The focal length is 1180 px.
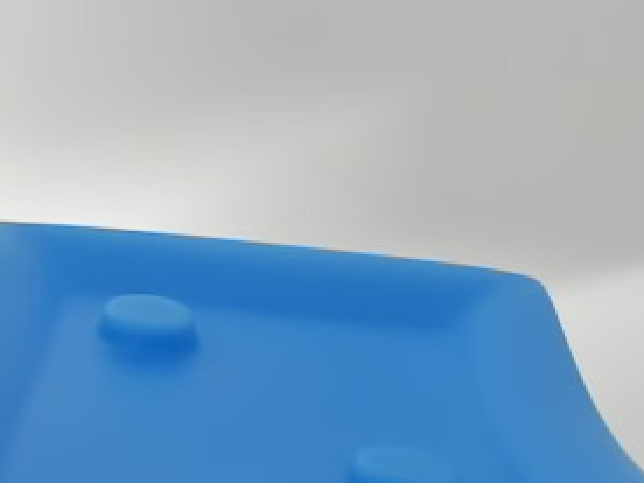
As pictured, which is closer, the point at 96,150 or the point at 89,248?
the point at 89,248

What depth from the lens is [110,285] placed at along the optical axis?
0.097m

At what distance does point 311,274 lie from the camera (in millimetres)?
103

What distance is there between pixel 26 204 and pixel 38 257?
0.111 meters

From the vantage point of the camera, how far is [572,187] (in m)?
0.208

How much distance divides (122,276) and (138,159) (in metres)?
0.107

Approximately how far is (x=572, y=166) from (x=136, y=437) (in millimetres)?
144

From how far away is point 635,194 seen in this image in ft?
0.684

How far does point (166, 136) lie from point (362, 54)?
36mm

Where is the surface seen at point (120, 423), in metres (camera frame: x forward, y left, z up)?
(0.077, 0.013, -0.012)

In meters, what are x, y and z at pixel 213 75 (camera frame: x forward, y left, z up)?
(0.200, 0.018, 0.028)

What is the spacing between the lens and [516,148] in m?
0.205

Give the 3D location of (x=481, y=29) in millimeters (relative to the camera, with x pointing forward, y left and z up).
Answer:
(199, -27, 35)

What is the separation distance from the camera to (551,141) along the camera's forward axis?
205 millimetres

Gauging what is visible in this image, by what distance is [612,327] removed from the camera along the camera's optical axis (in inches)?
8.50

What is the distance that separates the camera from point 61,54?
0.198 meters

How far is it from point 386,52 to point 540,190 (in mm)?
36

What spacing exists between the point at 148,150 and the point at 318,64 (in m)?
0.033

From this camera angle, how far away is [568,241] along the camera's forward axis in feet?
0.692
